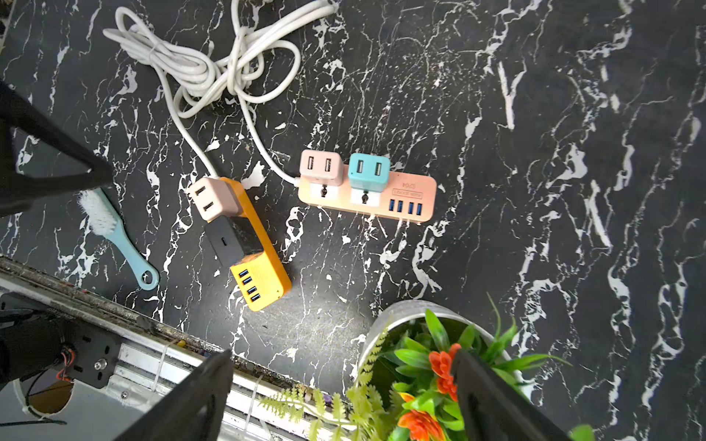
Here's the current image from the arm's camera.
how far is the teal cube plug located at <369, 171> in front of gripper along the direction its pointing
Answer in a sentence. -> In the gripper's forward direction, the gap from the tips to the teal cube plug located at <369, 171> measures 0.176 metres.
The pink cube plug located at <321, 167> - up or down from the gripper axis in the wrist image? Answer in a sentence. -> To point straight at the pink cube plug located at <321, 167>, the robot's hand shifts in its camera picture up.
Check: the pink power strip located at <427, 183> lies to the left of the end effector? True or false? -> false
